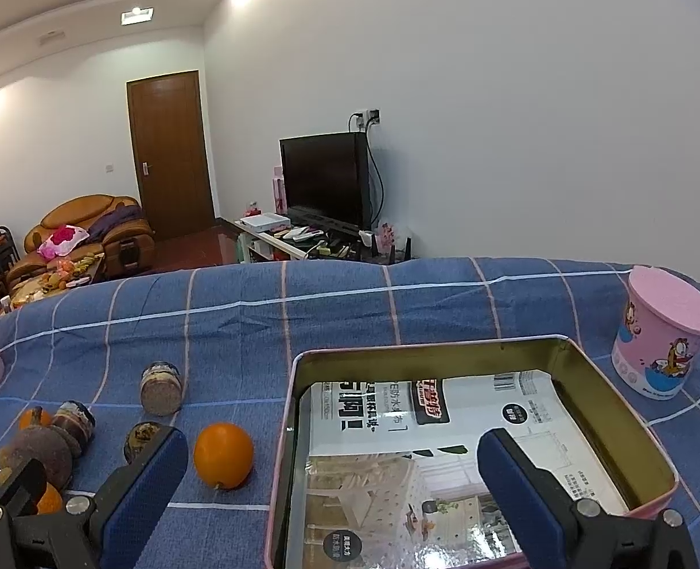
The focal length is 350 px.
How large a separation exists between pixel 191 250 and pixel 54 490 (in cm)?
364.5

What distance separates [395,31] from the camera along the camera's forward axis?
48.92 inches

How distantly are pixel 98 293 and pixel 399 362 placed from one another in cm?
31.3

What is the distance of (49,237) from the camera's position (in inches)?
100.01

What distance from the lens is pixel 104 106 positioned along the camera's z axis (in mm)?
2936

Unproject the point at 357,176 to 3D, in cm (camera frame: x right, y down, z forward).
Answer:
(3.5, -47.8, 151.5)

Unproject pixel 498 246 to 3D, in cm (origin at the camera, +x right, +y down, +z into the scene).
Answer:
(52.9, -14.6, 117.7)

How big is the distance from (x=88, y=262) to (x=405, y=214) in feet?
6.206

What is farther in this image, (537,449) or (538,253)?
(538,253)

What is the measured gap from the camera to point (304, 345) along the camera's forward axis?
0.282 m

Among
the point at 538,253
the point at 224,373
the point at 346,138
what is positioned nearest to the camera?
the point at 224,373

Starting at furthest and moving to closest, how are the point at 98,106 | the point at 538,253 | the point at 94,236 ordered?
the point at 98,106
the point at 94,236
the point at 538,253

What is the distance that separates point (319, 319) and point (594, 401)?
22.3 cm

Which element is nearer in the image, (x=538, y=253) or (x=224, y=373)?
(x=224, y=373)

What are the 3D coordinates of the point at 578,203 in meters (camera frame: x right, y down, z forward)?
(0.681, -0.261, 0.876)

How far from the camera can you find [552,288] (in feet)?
0.987

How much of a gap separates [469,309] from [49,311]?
17.49 inches

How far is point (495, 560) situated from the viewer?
9.0cm

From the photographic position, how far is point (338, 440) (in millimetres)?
207

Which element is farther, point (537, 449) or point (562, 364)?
point (562, 364)

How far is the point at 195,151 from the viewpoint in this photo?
3.808 meters

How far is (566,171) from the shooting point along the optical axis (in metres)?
0.881

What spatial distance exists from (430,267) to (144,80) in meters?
4.447
